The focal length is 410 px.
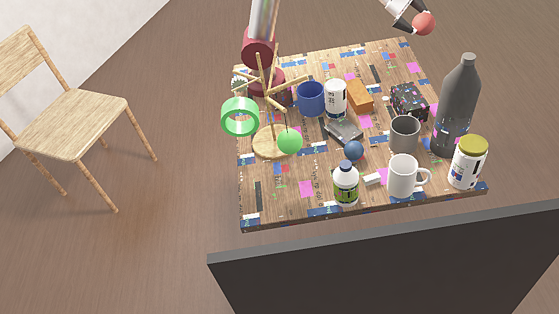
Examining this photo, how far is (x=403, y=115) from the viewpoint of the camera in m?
1.161

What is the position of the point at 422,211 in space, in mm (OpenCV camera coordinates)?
(689, 261, 1980)

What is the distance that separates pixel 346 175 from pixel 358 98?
37.3 cm

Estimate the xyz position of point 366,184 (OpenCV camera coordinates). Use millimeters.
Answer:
(234, 73, 1109)

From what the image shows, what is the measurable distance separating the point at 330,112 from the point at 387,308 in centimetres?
59.1

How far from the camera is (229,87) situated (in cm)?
280.1

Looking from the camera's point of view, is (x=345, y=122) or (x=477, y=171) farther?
(x=345, y=122)

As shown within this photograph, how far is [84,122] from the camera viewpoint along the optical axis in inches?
79.84

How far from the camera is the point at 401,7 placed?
1.237 metres

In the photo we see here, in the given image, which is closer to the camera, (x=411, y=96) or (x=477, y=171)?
(x=477, y=171)

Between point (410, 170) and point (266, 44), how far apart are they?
1.888 feet

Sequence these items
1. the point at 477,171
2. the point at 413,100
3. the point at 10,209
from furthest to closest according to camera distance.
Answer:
1. the point at 10,209
2. the point at 413,100
3. the point at 477,171

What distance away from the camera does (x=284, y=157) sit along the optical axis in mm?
1216

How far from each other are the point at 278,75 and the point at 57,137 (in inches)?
47.83

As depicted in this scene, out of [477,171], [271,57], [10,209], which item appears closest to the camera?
[477,171]

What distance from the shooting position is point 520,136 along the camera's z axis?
2.198 meters

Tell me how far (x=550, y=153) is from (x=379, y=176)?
4.916ft

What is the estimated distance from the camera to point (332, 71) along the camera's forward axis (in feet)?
4.784

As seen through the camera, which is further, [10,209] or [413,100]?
[10,209]

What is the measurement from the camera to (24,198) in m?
2.376

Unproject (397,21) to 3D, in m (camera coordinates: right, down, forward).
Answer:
(0.352, -0.404, 1.225)

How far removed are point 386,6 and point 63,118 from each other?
1.658 meters

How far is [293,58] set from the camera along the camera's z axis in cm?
153.8
